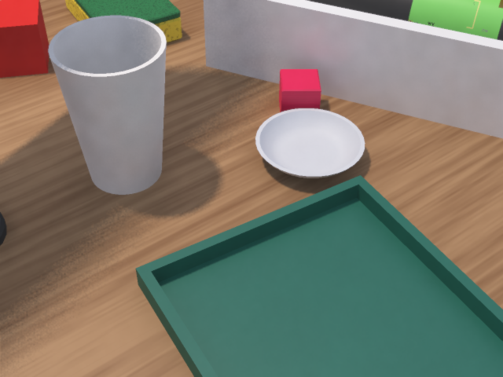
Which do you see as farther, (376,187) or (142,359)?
(376,187)

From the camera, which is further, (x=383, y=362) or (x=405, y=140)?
(x=405, y=140)

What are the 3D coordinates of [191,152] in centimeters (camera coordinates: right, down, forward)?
(-4.5, -2.7, 53.5)

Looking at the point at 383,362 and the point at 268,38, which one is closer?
the point at 383,362

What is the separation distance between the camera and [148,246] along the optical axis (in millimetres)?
464

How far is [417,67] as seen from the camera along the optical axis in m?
0.54

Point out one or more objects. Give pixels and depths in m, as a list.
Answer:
- cup (115, 100): 0.436 m

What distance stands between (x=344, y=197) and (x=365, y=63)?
0.419ft

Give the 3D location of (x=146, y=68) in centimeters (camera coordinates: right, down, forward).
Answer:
(-6.4, -7.3, 43.1)

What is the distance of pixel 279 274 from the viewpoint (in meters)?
0.44

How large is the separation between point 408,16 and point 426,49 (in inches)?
3.64

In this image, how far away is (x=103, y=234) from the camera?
1.548ft

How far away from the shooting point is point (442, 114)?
0.56 m

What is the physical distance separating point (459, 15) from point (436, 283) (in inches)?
10.38

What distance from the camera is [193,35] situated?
0.66m

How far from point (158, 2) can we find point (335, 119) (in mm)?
215

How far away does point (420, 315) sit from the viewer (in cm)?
42.1

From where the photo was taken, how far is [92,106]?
439mm
